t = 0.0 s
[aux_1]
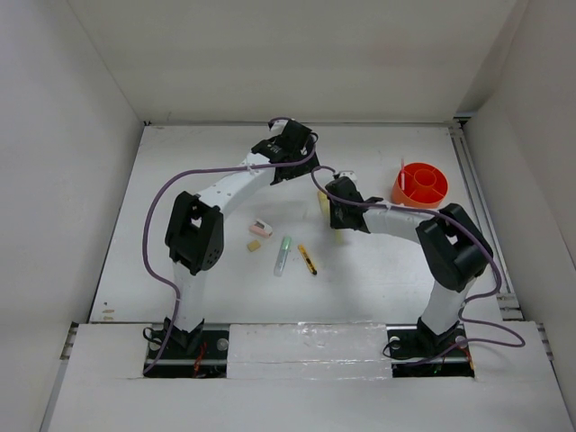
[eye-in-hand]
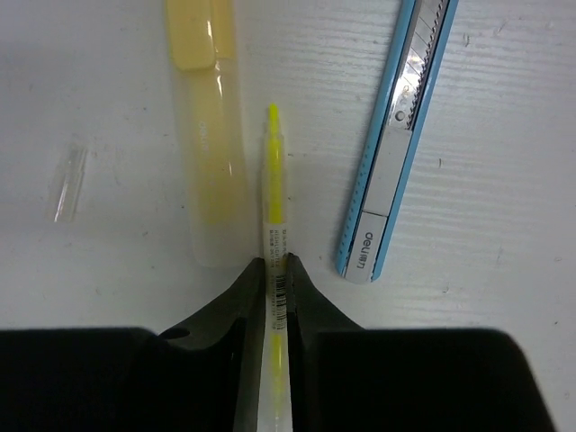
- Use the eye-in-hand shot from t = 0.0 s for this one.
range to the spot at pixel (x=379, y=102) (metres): 0.130
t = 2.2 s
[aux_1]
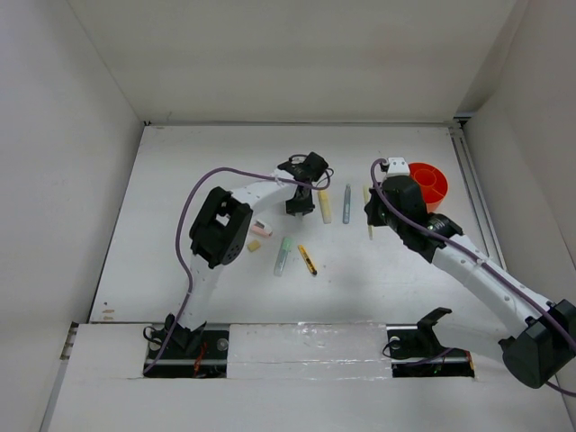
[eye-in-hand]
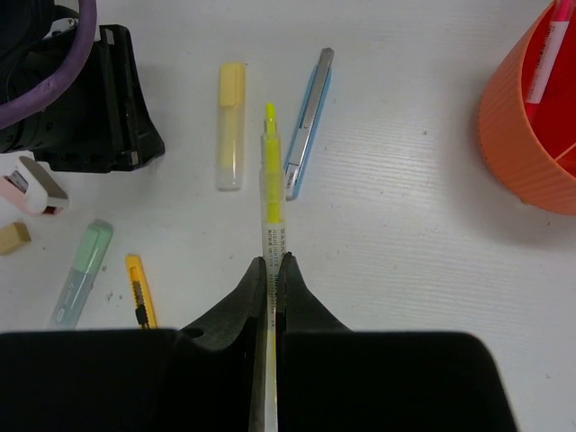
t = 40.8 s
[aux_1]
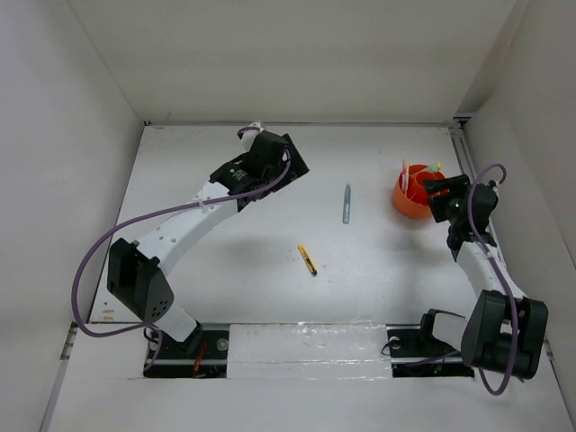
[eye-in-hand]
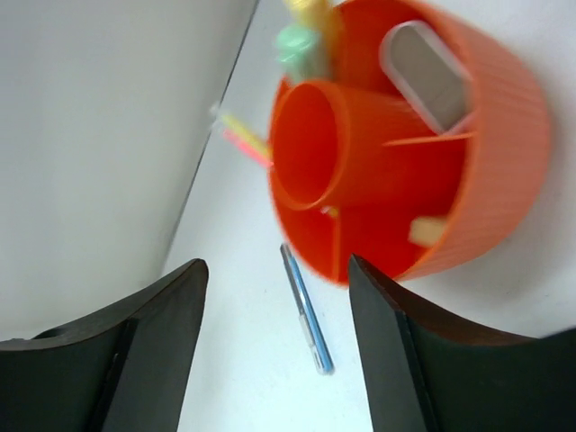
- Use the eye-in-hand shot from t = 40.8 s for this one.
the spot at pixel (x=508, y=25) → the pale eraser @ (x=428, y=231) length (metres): 0.132
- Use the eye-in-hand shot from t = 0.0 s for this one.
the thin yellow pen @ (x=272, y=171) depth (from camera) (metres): 0.140
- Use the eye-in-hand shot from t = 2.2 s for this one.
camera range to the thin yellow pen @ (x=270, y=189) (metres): 0.138
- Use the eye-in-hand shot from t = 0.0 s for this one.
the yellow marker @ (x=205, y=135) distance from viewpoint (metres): 0.128
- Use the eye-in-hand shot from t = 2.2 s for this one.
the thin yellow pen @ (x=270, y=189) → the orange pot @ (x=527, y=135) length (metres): 0.169
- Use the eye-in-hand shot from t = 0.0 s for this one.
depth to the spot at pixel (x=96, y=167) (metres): 0.146
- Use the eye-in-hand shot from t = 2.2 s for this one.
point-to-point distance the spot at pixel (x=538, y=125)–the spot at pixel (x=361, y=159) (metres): 0.133
